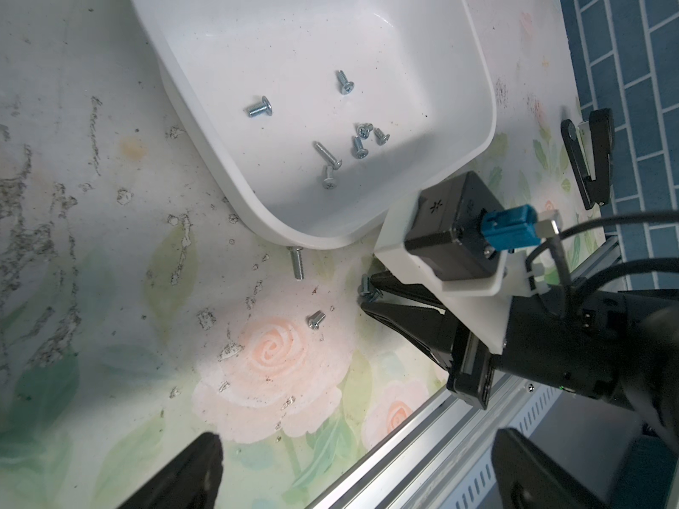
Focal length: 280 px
[request] Is it an upward or downward move in the gripper's image to point at the screw @ 332,160?
[reply] up
[request] Lateral shift needed to align the end effector with the screw @ 332,160?
[reply] left 22 mm
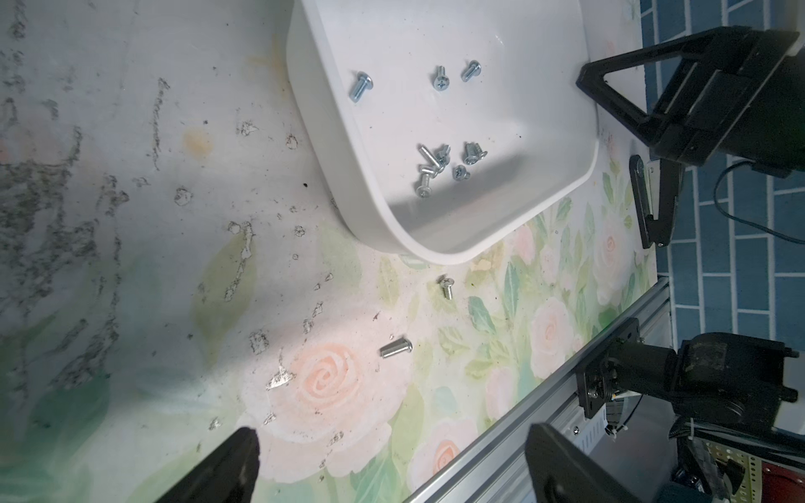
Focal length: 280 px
[request] Is it an upward or downward move in the gripper's image to point at the longer screw @ 364,82?
[reply] up
[request] Lateral shift needed to align the end effector with the longer screw @ 364,82?
[reply] left 19 mm
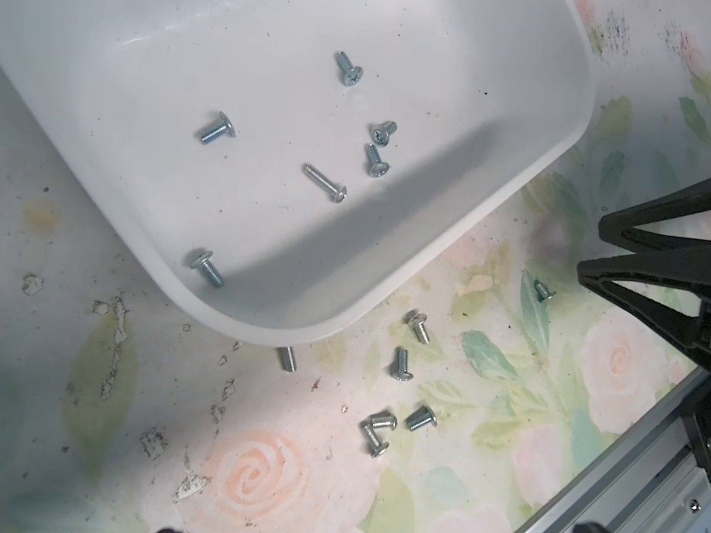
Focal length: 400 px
[request] Is it an upward or downward move in the gripper's image to point at the screw @ 353,73?
[reply] up
[request] Lateral shift needed to align the end effector with the screw @ 353,73?
[reply] left 15 mm
